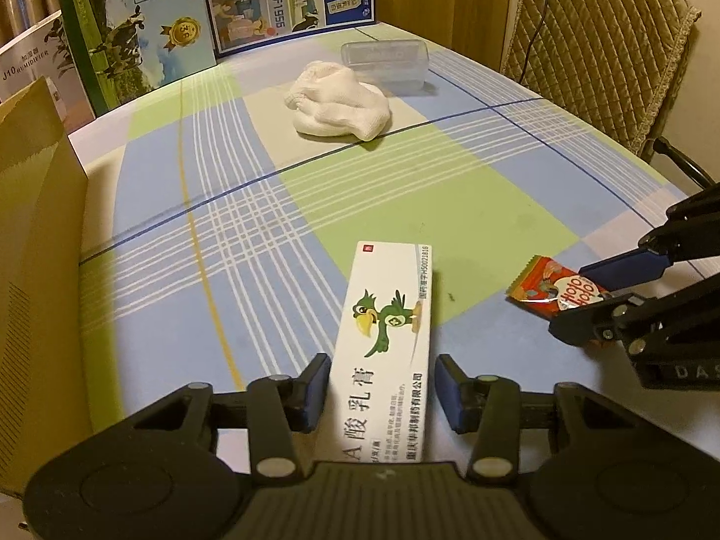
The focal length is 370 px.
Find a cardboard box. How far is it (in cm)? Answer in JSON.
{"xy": [373, 415], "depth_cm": 12.9}
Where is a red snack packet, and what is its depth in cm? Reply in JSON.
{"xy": [547, 287], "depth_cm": 18.1}
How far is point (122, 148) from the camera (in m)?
0.32
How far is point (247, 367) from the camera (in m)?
0.17
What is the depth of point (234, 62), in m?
0.45
